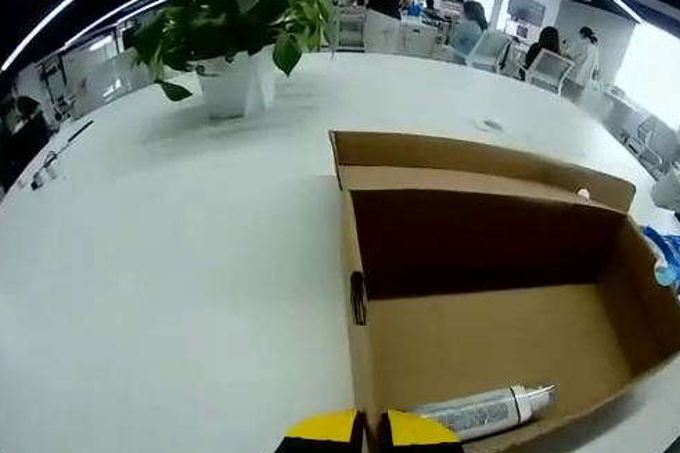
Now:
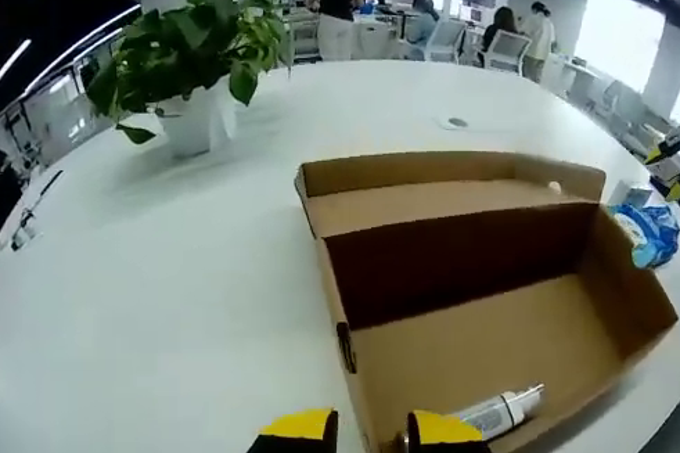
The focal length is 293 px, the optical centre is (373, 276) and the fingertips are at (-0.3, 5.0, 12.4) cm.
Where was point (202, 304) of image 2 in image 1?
[216, 258]
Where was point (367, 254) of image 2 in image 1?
[392, 218]
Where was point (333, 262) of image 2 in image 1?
[356, 216]
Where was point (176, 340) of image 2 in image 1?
[184, 291]
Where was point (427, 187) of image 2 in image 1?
[459, 173]
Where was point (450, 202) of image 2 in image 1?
[481, 185]
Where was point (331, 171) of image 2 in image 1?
[364, 143]
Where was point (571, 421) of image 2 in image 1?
[574, 429]
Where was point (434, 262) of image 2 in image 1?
[458, 241]
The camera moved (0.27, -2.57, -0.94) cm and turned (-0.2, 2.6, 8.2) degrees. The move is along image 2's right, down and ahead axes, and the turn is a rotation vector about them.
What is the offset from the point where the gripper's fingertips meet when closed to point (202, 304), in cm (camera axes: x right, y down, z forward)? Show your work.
Same point in image 1: (216, 258)
Lens distortion: too large to triangulate
Depth by eye: about 25.3 cm
Right of the camera: about -16.9 cm
Down from the camera: about 2.7 cm
From the fingertips = (right, down, depth) - fingertips = (-16.9, 2.7, 25.3) - (-0.3, 5.0, 12.4) = (-16.6, -2.3, 12.9) cm
If I closed now, would that point be between the fingertips? no
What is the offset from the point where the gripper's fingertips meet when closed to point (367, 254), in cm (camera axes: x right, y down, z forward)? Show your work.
Same point in image 1: (392, 218)
Lens distortion: small
Corrected for the turn = (392, 218) rotated by (0.2, -2.6, -8.2) degrees = (370, 216)
Parallax in y = 216 - 254 = -38 px
Pixels from centre = 216 - 276 = -60 px
Depth = (focal length * move down - pixels from centre * move ahead) / parallax = (293 * (-2.57) - (-60) * (-0.94)) / (-38) = (-753.01 - 56.4) / (-38) = -809.41 / (-38) = 21.3 cm
Right of the camera = (x - centre x) * depth / focal length = (367 - 373) * 21.3 / 293 = -0.4 cm
Down from the camera = (y - centre y) * depth / focal length = (254 - 276) * 21.3 / 293 = -1.6 cm
From the fingertips = (right, down, depth) - fingertips = (-0.4, -1.6, 21.3) - (-0.3, 5.0, 12.4) = (-0.1, -6.6, 8.9) cm
If I closed now, would that point be between the fingertips? no
